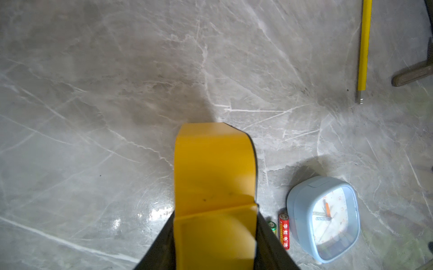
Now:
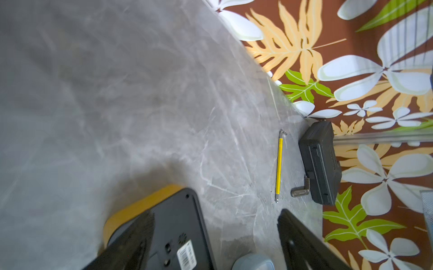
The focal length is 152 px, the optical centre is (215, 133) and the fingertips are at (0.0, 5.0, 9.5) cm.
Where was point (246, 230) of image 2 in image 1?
[304, 152]
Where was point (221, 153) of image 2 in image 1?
[236, 57]
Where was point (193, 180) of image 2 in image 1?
[201, 112]
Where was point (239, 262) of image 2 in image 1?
[296, 190]
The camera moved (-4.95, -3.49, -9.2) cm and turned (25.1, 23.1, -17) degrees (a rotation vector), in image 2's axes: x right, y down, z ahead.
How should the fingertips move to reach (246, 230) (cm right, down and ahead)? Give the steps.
Match in image 1: (304, 152)
Lens distortion: small
Corrected for the turn = (304, 152) rotated by (-25.1, -23.1, 17) degrees = (224, 239)
Parallax in x = 224 - 246 = -22 px
Pixels from centre = 224 - 215 = 9 px
Depth = (focal length · move right - pixels from centre · move ahead) / parallax = (152 · (-4.95) - 9 · (-9.2)) / (-22) = (-752.4 - (-82.8)) / (-22) = -669.6 / (-22) = 30.4 cm
Right of the camera ≈ 6.2 cm
Down from the camera ≈ 18.1 cm
Offset = (right, down, depth) - fingertips = (6.2, 18.1, 30.4) - (0.0, 5.0, 9.5) = (6.2, 13.1, 20.9) cm
Is that point where the fingertips would close? no
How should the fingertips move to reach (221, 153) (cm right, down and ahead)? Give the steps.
Match in image 1: (236, 57)
Lens distortion: small
Corrected for the turn = (236, 57) rotated by (-25.1, -23.1, 17) degrees = (185, 128)
Parallax in x = 185 - 221 = -36 px
Pixels from centre = 185 - 215 = -30 px
Depth = (focal length · move right - pixels from centre · move ahead) / parallax = (152 · (-4.95) - (-30) · (-9.2)) / (-36) = (-752.4 - 276) / (-36) = -1028.4 / (-36) = 28.6 cm
Right of the camera ≈ 1.1 cm
Down from the camera ≈ 3.4 cm
Offset = (right, down, depth) - fingertips = (1.1, 3.4, 28.6) - (0.0, 5.0, 9.5) = (1.1, -1.6, 19.1) cm
Is that point where the fingertips would close? no
